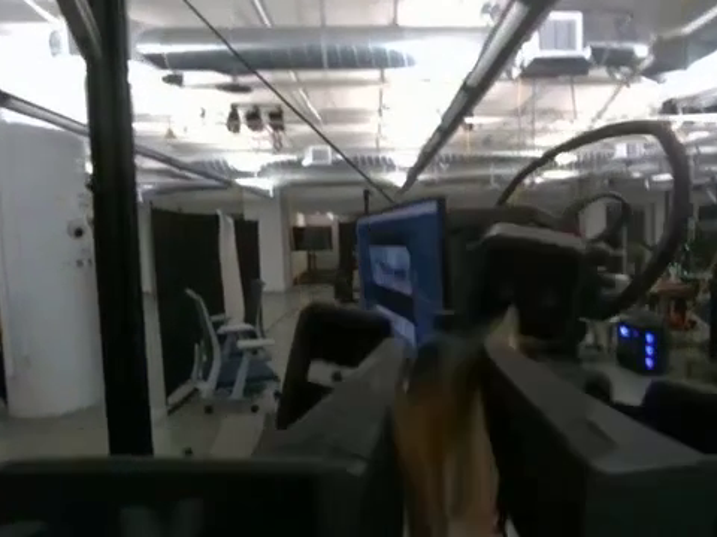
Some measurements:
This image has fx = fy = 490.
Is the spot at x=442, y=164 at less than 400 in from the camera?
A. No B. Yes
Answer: B.
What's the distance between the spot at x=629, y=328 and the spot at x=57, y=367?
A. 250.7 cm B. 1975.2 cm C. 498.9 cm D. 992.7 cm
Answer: C.
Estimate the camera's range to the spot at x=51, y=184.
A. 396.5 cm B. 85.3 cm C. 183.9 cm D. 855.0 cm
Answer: A.
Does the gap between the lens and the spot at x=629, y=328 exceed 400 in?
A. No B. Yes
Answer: A.
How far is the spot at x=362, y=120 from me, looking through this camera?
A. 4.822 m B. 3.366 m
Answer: A.
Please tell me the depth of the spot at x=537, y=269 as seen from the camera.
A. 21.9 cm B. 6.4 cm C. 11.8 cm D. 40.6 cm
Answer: A.
